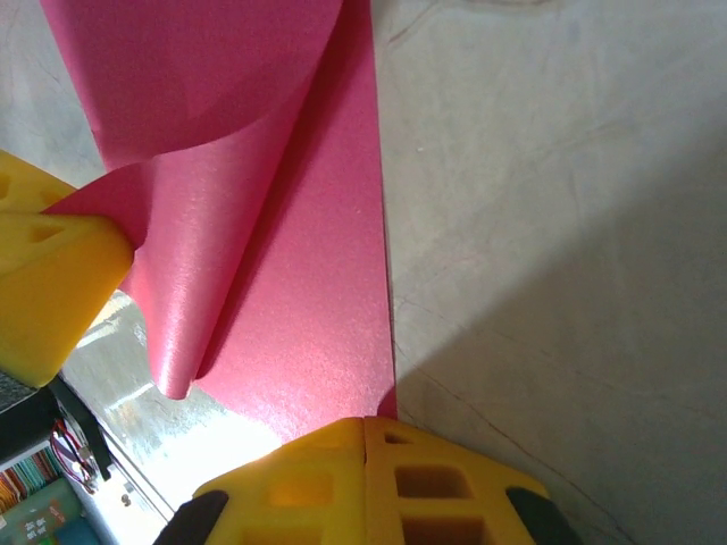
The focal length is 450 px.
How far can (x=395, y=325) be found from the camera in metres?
0.076

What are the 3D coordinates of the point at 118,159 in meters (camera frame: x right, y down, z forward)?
(-0.064, -0.031, 0.119)

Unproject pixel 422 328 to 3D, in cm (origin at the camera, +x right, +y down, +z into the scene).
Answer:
(1.0, 0.9, 7.2)

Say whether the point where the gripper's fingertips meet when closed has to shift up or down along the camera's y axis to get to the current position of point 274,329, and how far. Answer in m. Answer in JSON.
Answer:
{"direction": "up", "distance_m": 0.023}

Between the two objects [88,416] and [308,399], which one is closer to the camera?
[308,399]

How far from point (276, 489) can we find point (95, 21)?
105 mm

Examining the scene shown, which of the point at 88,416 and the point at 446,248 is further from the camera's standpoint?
the point at 88,416

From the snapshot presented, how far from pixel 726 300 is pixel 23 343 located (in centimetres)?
11.8

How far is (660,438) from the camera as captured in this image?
5.3 centimetres

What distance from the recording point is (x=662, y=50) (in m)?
0.040

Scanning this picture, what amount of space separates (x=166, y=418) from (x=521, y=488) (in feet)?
0.570

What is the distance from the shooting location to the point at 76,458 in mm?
374

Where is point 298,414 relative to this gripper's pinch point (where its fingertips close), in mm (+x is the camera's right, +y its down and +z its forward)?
(-16, -1, 16)

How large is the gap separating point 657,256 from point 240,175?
6.1 cm

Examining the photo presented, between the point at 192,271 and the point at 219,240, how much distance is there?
14 mm

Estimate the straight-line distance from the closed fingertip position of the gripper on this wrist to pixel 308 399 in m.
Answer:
0.017

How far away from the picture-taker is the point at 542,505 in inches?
2.30

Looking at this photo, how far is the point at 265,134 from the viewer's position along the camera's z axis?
71mm

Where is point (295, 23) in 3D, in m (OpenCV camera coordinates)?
(-0.009, -0.035, 0.062)

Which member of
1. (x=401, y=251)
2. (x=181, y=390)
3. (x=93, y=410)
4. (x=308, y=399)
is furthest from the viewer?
(x=93, y=410)

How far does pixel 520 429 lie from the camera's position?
0.219ft

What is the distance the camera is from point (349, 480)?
6.6 centimetres

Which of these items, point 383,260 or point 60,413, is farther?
point 60,413

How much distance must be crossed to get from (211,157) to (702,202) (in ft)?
0.221

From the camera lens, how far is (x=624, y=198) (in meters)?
0.046

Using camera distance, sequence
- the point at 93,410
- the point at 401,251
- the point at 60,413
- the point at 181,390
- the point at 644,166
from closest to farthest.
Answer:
the point at 644,166 → the point at 401,251 → the point at 181,390 → the point at 93,410 → the point at 60,413

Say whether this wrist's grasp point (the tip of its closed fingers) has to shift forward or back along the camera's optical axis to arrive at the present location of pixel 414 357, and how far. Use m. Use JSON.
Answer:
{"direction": "back", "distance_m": 0.017}
